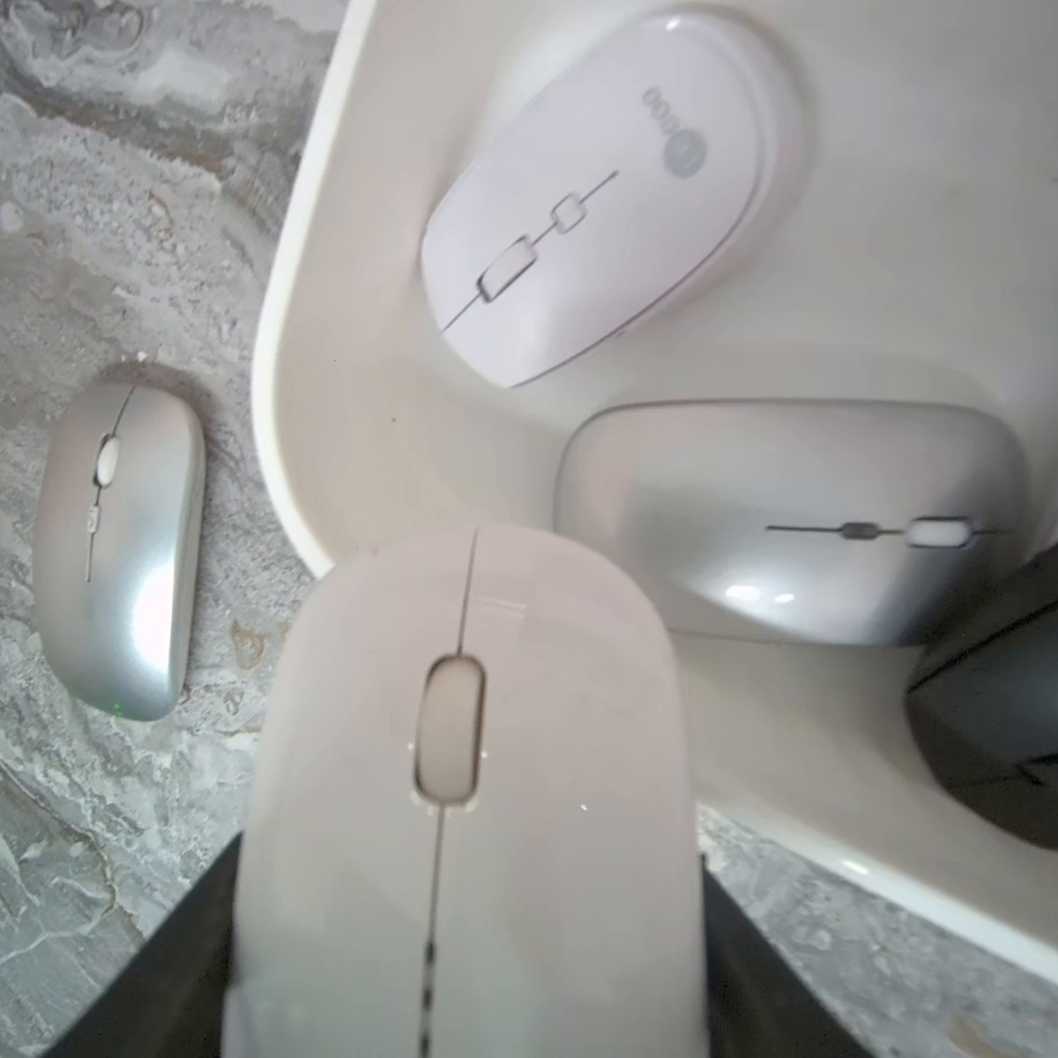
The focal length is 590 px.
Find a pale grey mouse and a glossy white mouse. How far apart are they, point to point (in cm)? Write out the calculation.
Pale grey mouse: pixel (119, 512), depth ≈ 18.7 cm
Glossy white mouse: pixel (466, 897), depth ≈ 6.0 cm
Difference in the image plane ≈ 11.4 cm
Depth difference = 18.7 − 6.0 = 12.7 cm
Total distance = √(difference in the image plane² + depth difference²) = √(11.4² + 12.7²) = 17.1 cm
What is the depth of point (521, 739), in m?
0.07
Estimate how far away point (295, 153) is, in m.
0.19
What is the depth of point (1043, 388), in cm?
15.0
